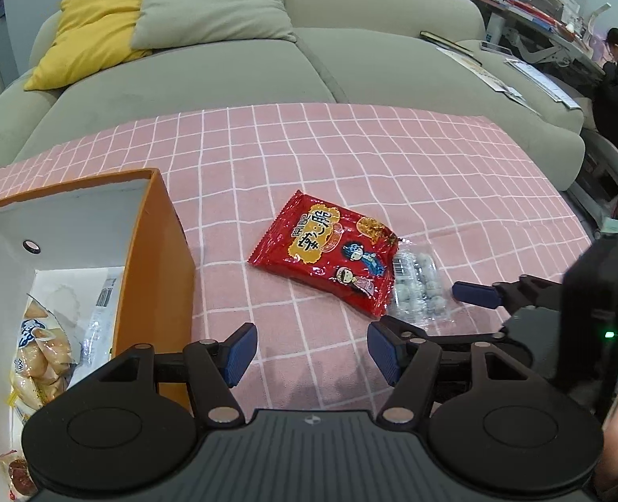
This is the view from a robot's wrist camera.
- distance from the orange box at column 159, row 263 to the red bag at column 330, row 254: 13.7 centimetres
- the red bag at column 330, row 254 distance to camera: 24.6 centimetres
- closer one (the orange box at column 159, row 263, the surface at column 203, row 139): the orange box at column 159, row 263
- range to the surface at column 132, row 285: 12.4 centimetres
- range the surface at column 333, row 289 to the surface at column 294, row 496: 20.7 centimetres
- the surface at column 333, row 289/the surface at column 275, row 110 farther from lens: the surface at column 275, row 110
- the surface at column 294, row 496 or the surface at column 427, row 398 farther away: the surface at column 427, row 398
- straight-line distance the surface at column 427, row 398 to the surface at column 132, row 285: 13.1 centimetres
